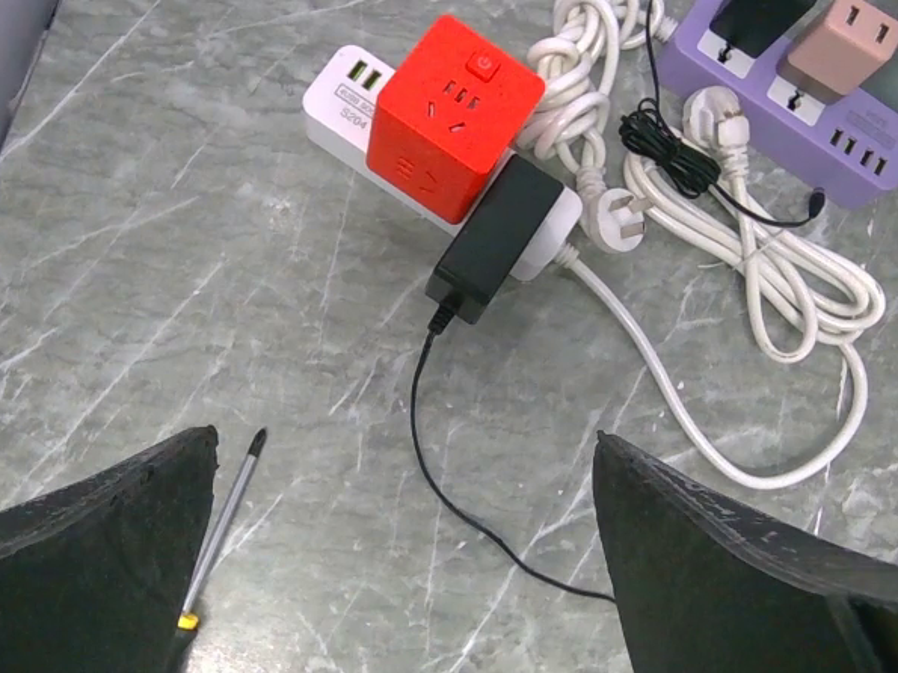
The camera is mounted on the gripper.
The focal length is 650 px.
From the camera's view, does putting your hand on the left side of the purple power strip seen at (x=794, y=113) and pushing move the purple power strip seen at (x=794, y=113) toward the black adapter plug seen at (x=495, y=239)?
1: yes
2: no
2: no
Would it be wrong to deny that the purple power strip seen at (x=794, y=113) is to the left of the red cube socket seen at (x=455, y=118), from the camera's perspective?
1: no
2: yes
1: no
If the black adapter plug seen at (x=495, y=239) tows the white power strip seen at (x=341, y=91) behind it, which way is the pair heading in the image, left or right?
1: right
2: left
1: right
Turn the image upside down: which of the black adapter plug seen at (x=495, y=239) or the white power strip seen at (x=341, y=91) would now appear higher?
1: the white power strip
2: the black adapter plug
2: the black adapter plug
